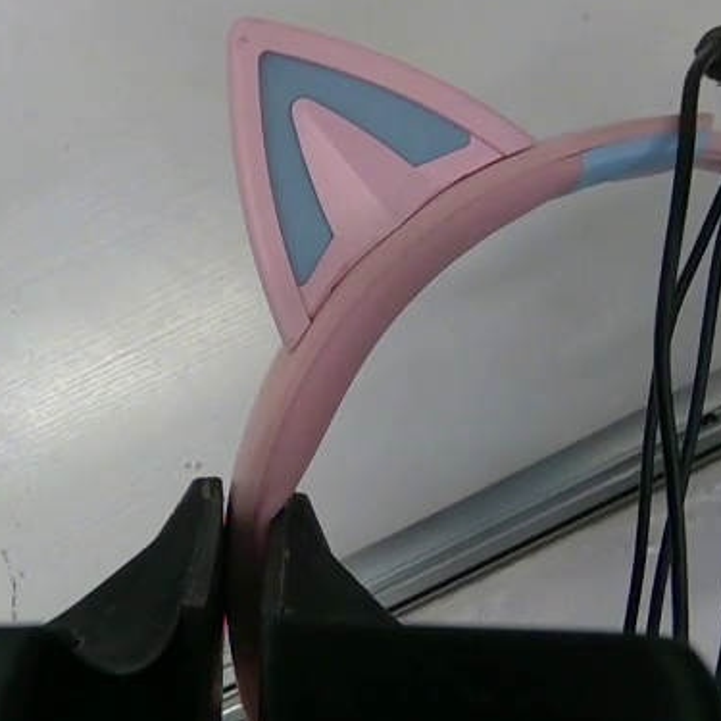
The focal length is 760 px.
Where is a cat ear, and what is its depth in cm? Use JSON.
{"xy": [350, 139], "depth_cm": 12.1}
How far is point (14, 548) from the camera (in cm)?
41.9
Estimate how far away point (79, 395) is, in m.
0.41
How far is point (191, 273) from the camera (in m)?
0.40
